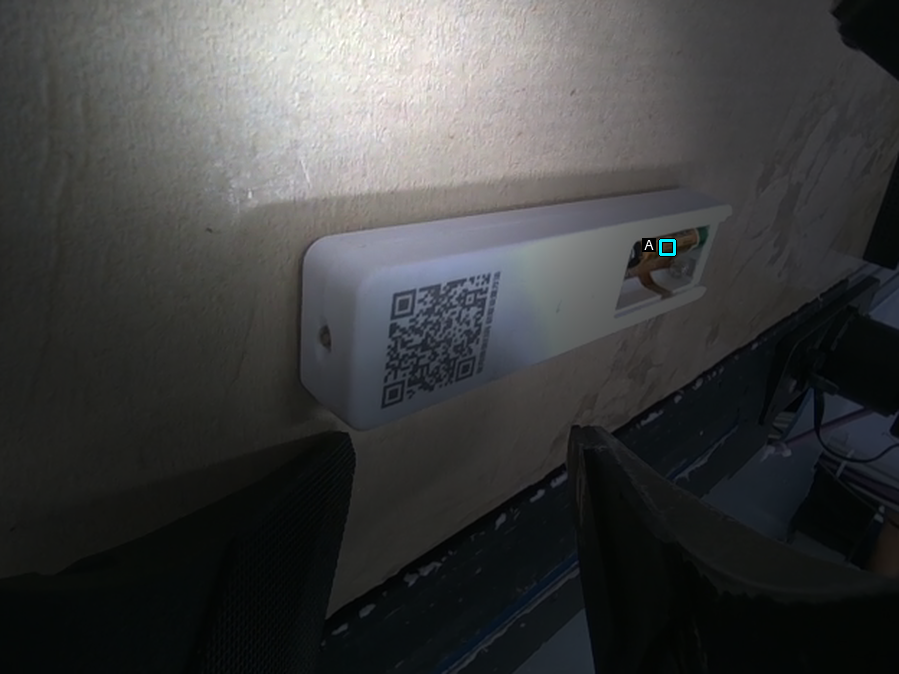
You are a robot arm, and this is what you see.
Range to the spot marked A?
approx. 188 mm

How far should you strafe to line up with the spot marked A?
right by 59 mm

